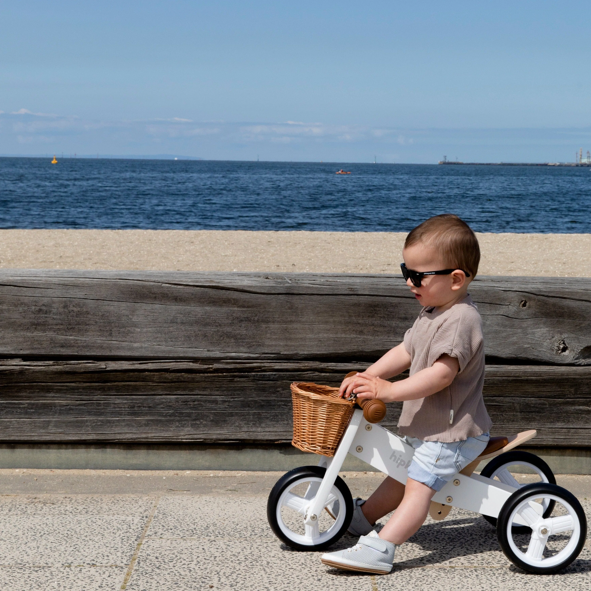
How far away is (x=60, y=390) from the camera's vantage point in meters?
3.12

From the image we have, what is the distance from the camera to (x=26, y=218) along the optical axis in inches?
1178

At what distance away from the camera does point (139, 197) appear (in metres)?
49.3

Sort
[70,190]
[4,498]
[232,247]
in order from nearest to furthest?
1. [4,498]
2. [232,247]
3. [70,190]

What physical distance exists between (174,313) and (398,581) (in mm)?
1468

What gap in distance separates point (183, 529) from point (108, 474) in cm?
70

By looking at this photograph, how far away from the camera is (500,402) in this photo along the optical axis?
10.3 ft

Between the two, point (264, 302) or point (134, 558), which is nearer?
point (134, 558)

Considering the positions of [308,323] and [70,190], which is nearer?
[308,323]

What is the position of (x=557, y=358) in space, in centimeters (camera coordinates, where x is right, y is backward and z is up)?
(119, -310, -28)

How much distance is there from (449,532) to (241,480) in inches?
38.3

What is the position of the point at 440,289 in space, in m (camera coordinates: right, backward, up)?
(0.50, -2.36, 0.02)

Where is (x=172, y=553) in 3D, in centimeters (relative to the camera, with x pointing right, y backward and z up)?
(-44, -246, -93)

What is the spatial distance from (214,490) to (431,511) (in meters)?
1.05

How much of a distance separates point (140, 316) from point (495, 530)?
1.77 metres

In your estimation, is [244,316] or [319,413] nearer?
[319,413]

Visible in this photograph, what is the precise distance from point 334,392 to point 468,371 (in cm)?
49

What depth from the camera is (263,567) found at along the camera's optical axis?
2.38 metres

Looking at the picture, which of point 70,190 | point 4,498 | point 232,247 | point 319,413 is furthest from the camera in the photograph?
point 70,190

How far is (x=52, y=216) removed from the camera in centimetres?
3145

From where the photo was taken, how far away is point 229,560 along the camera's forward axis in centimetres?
243

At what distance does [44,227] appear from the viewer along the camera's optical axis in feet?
83.0

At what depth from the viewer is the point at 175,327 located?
3.07 metres
